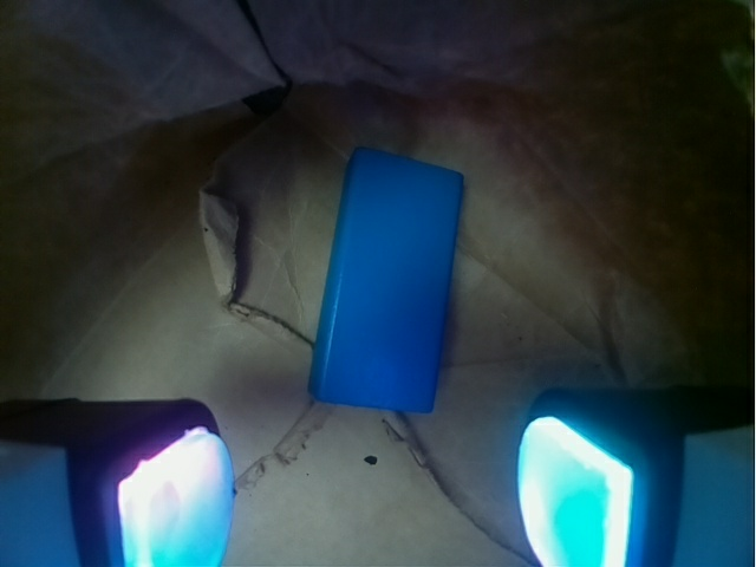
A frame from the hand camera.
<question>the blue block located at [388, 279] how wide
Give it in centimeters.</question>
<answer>3 cm</answer>
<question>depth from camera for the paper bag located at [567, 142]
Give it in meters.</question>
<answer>0.11 m</answer>
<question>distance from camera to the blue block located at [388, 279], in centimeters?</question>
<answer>9 cm</answer>
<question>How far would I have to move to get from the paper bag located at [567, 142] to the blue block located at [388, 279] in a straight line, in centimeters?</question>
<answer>7 cm</answer>
